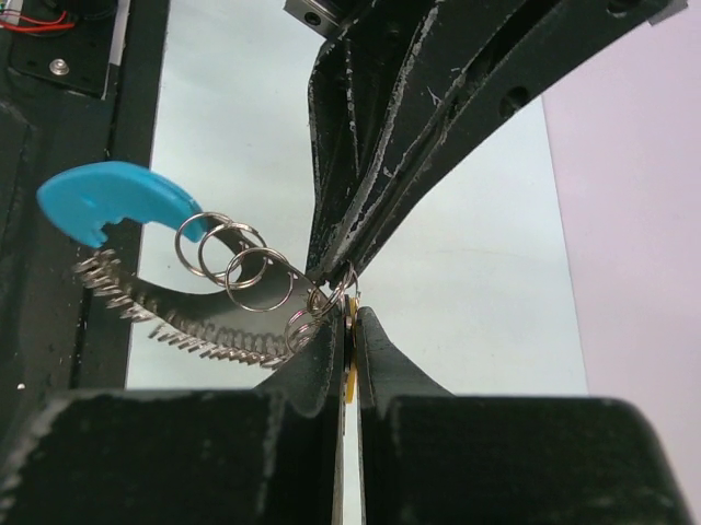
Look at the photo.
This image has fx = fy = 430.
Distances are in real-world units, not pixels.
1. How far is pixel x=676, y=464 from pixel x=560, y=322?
24.4 cm
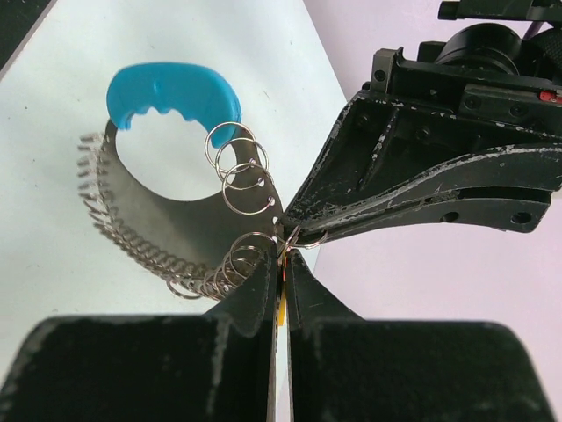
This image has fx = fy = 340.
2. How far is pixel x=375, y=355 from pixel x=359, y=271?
80.1 cm
